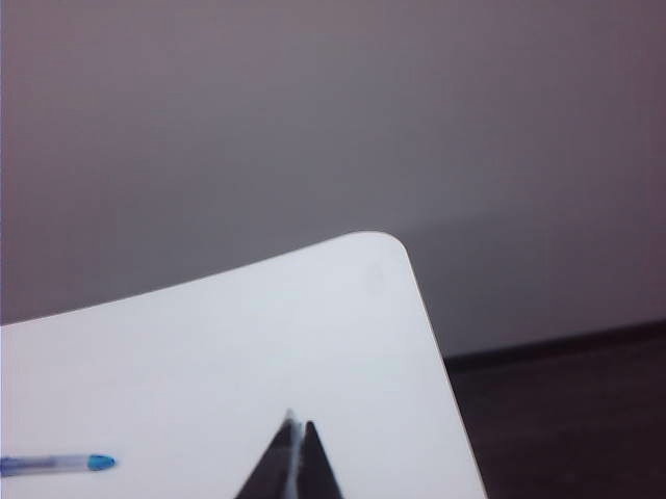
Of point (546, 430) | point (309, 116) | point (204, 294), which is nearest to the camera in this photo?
point (204, 294)

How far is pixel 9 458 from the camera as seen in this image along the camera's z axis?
36.5cm

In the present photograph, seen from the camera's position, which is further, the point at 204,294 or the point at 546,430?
the point at 546,430

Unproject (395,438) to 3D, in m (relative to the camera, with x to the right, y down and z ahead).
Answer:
(0.038, 0.126, 0.315)

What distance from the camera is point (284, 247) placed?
29.98 inches

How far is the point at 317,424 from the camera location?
33.5 centimetres

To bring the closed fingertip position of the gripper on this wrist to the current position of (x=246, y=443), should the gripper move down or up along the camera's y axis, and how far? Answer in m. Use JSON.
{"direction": "down", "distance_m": 0.101}

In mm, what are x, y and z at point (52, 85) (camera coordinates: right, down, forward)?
(-362, -206, 601)

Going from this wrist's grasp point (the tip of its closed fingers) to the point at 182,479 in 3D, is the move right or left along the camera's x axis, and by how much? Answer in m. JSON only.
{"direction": "left", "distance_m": 0.097}

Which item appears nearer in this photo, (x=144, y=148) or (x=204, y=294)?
(x=204, y=294)

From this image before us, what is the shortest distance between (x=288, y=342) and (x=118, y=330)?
18.5 centimetres

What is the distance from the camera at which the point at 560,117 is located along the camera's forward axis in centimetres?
63.8

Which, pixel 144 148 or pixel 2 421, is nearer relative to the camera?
pixel 2 421

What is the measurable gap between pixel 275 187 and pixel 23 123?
340 millimetres

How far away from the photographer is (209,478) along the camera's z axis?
0.319 metres

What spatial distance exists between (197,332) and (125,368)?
0.219 feet

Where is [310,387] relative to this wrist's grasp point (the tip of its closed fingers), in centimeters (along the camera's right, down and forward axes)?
(-1.3, 6.9, 26.6)

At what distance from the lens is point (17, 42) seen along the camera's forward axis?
571 millimetres

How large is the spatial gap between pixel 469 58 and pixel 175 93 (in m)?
0.374

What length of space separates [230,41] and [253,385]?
1.355 feet

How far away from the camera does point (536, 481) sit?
0.966 metres

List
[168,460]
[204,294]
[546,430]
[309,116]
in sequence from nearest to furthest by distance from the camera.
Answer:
[168,460] → [204,294] → [309,116] → [546,430]

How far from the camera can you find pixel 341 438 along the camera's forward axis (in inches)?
12.71

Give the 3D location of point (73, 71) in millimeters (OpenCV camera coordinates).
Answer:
(-330, -220, 591)

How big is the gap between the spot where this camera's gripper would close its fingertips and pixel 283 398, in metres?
0.276

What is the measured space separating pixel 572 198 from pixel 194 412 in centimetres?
61.4

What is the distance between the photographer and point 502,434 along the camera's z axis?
1055 millimetres
